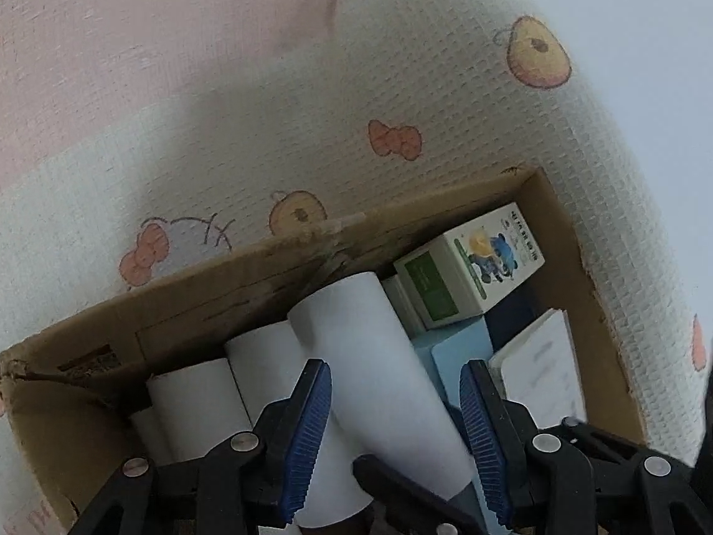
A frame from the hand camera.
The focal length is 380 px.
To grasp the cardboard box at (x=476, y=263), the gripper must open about 4.5 cm.
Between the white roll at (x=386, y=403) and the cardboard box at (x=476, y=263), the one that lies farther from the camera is the cardboard box.
